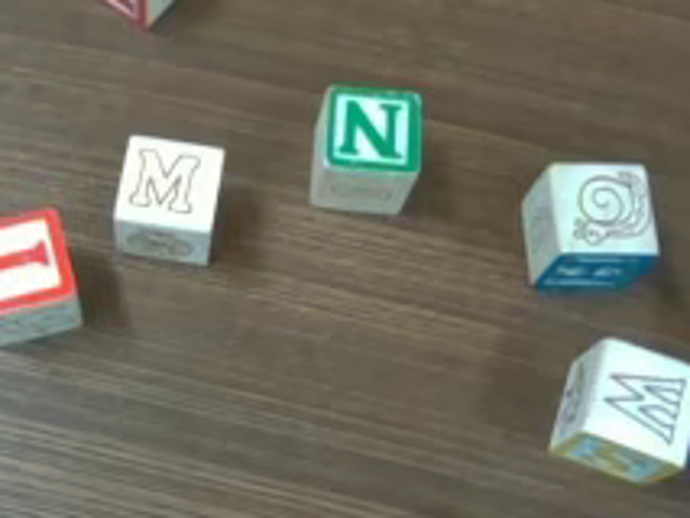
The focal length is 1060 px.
[request] What depth does the camera see the spot at <273, 179> at?
[reply] 36.3 cm.
[request] What depth does the camera see the spot at <98, 338> at?
[reply] 33.1 cm.
[request] What depth does the camera see the spot at <24, 37> at?
[reply] 37.0 cm.
[request] What depth does the camera see the spot at <646, 344> at?
[reply] 36.0 cm.
[request] What depth does the camera see the spot at <685, 516> at?
[reply] 34.0 cm.
